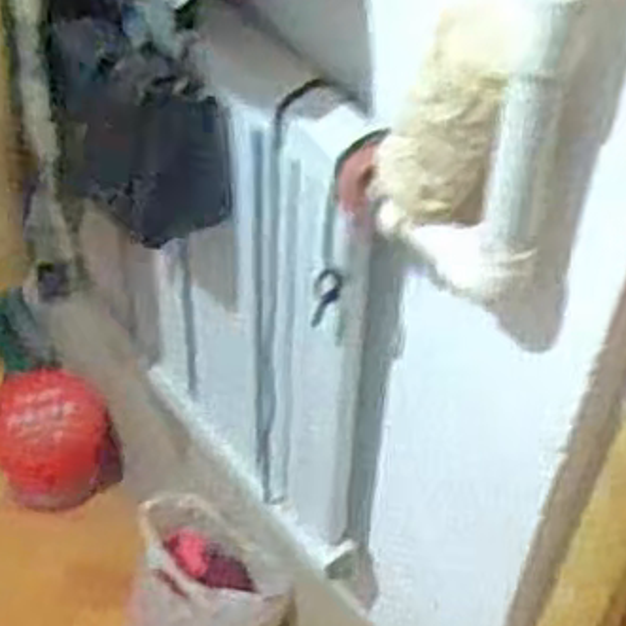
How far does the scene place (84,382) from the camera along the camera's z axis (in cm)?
189.8

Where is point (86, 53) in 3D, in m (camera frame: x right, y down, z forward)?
(-0.188, -0.211, 0.991)

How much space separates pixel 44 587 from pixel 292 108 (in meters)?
1.149

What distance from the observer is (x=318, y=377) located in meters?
1.036

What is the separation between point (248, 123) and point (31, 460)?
1065 millimetres

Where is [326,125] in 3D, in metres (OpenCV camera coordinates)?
(0.010, -0.133, 0.861)

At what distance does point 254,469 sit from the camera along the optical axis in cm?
125.1

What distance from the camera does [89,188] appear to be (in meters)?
1.078

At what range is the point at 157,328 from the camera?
51.87 inches

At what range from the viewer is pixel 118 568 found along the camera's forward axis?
179.8 centimetres

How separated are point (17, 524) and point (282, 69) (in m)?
1.142

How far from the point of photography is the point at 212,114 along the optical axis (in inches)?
37.75

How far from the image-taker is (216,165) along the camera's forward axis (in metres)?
1.007

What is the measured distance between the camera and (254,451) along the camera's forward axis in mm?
1224

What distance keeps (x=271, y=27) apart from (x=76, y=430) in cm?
109.2

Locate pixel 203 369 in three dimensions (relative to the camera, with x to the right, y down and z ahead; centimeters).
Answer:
(-12.2, 6.5, 128.4)

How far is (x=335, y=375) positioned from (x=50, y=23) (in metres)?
0.371
